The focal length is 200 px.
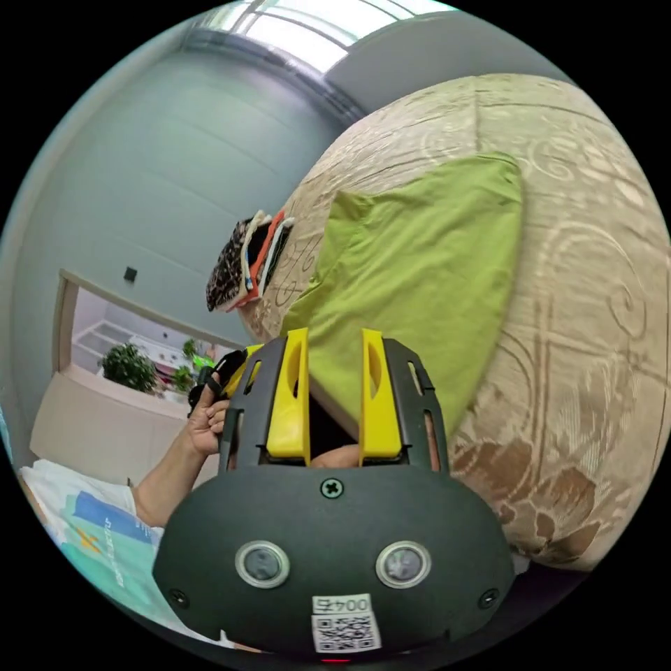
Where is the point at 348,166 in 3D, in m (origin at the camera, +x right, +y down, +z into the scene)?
(0.043, -0.680, 0.586)

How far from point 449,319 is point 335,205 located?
326 millimetres

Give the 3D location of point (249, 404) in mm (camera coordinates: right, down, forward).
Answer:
(-36, 26, 73)

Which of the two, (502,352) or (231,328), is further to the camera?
(231,328)

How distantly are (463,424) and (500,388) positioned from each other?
4.6cm

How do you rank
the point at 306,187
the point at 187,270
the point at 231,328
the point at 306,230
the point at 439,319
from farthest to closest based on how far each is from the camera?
the point at 231,328 → the point at 187,270 → the point at 306,187 → the point at 306,230 → the point at 439,319

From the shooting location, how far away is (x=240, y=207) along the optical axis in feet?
4.462

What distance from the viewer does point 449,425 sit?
155 mm

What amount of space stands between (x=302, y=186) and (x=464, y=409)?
4.298 ft

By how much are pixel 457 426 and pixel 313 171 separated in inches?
55.76

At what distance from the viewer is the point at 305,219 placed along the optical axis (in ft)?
2.195

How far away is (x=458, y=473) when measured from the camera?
0.132 metres

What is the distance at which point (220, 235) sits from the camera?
1.355m

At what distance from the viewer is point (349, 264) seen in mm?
339

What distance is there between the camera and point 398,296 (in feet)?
0.784

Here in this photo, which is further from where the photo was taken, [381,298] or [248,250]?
[248,250]

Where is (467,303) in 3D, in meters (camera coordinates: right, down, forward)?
(0.135, -0.038, 0.175)

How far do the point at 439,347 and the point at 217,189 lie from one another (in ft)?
6.532

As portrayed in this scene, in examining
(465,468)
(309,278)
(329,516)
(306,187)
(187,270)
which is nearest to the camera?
(329,516)

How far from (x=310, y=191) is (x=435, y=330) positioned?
3.163 ft

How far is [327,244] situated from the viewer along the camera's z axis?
348 mm

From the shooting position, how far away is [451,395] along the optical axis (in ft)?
0.533

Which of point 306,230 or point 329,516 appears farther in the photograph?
point 306,230
